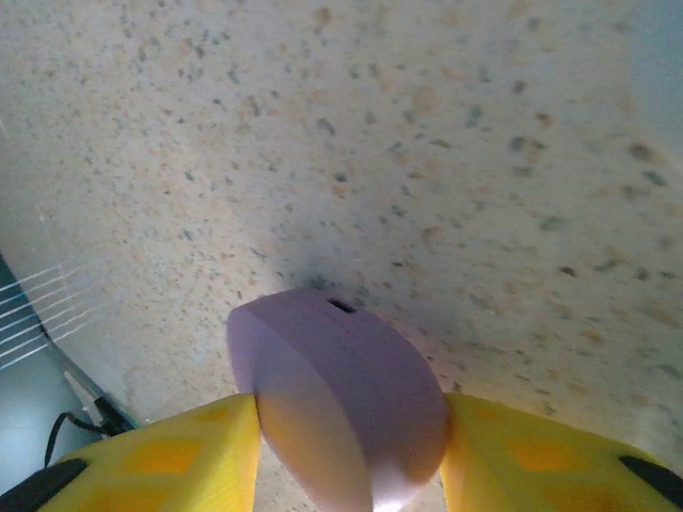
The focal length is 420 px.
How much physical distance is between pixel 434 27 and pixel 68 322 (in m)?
0.47

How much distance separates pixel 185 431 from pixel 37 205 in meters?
0.28

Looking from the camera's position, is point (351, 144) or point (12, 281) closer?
point (351, 144)

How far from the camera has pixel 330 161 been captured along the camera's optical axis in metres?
0.09

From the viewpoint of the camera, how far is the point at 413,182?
0.252 ft

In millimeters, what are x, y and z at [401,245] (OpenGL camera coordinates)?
(12, 3, -85)

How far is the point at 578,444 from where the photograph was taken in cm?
6.7

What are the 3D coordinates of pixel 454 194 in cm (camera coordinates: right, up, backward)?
(1.9, 1.1, -7.2)

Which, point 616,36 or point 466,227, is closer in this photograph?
point 616,36

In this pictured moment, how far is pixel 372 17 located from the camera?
67 mm

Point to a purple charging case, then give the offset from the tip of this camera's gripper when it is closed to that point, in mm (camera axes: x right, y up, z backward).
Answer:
(342,374), offset (-2, 15, 20)

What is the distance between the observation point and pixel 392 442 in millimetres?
71

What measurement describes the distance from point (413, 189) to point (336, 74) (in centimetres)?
2.6

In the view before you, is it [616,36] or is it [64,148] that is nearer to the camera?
[616,36]

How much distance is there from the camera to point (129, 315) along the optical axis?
0.25 metres

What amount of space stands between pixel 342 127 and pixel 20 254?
488mm

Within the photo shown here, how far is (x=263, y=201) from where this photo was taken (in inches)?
4.32

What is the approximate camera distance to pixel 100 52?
0.429 ft
